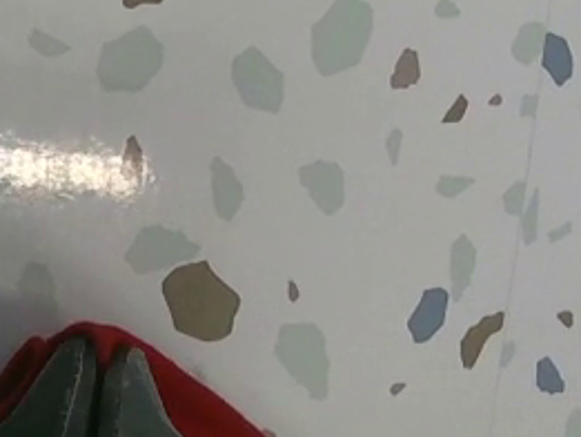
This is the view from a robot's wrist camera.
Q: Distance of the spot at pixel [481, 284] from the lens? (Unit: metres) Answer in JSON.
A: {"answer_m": 0.245}
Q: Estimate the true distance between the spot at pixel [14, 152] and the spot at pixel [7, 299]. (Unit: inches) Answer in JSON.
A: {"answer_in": 1.1}
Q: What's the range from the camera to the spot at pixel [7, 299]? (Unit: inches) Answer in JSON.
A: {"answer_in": 6.3}
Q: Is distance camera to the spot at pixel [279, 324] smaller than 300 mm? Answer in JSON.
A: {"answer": true}
